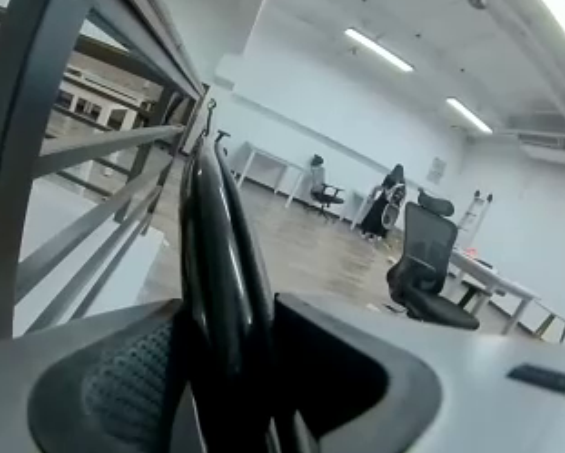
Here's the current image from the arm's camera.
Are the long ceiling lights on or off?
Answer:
The long ceiling lights are on.
What's the distance from my viewpoint to the dark metal railing @ x=13, y=166?
Answer:
about 15 cm
The point at x=409, y=30 — depth?
Answer:
about 345 cm
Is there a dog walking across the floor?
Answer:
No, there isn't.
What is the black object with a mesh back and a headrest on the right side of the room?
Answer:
An office chair
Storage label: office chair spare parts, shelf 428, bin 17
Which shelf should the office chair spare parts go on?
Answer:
They should go on shelf 428.
